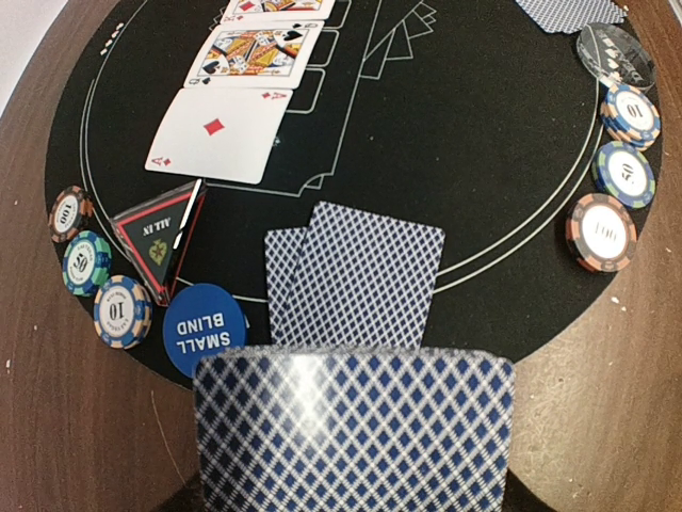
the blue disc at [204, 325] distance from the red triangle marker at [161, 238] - 5.5cm
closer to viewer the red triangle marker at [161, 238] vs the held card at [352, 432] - The held card
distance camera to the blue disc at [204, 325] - 16.5cm
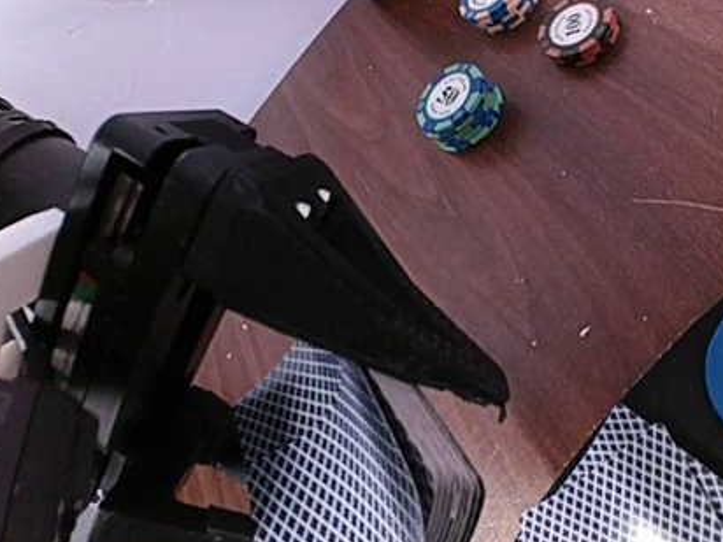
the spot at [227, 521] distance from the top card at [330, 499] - 3.8cm
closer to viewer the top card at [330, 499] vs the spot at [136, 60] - The top card at [330, 499]
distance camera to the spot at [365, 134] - 36.1cm
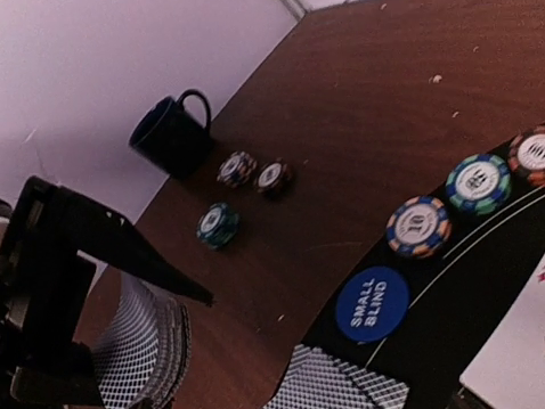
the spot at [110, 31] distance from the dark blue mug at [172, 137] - 22.7cm
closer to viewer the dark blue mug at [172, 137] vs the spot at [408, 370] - The spot at [408, 370]
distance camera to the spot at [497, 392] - 14.4cm
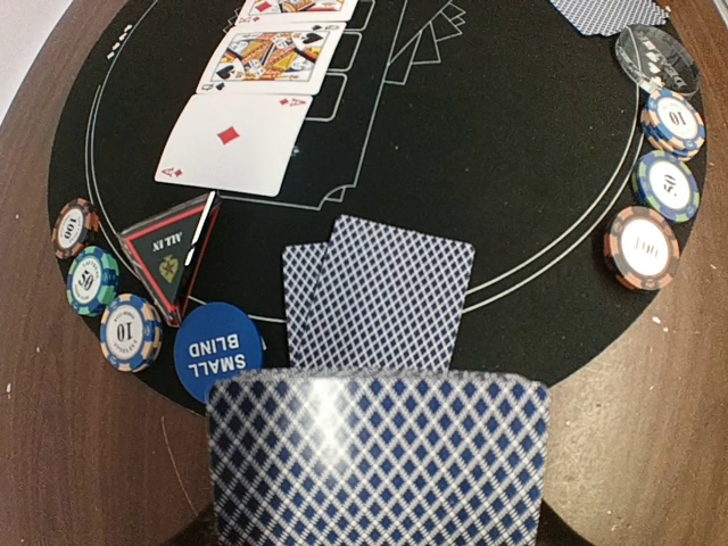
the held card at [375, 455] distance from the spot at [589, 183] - 16.8cm
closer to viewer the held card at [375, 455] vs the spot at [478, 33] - The held card at [375, 455]
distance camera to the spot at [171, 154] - 19.6cm
